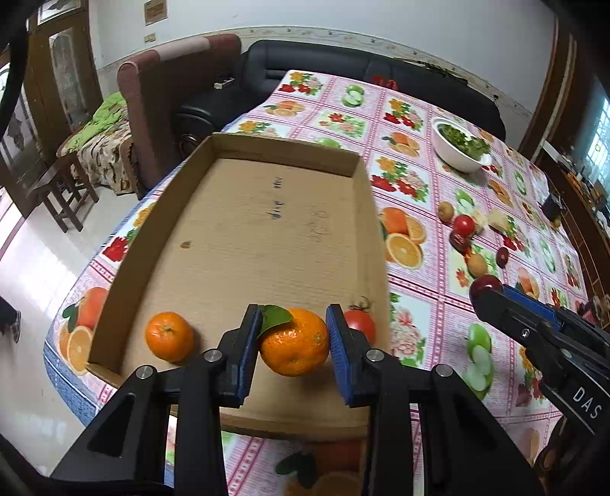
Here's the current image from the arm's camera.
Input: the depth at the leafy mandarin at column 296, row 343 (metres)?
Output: 0.095
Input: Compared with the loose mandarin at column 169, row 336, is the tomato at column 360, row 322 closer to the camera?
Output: No.
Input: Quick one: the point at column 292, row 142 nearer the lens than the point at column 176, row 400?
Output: No.
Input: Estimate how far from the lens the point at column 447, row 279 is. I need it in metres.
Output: 0.217
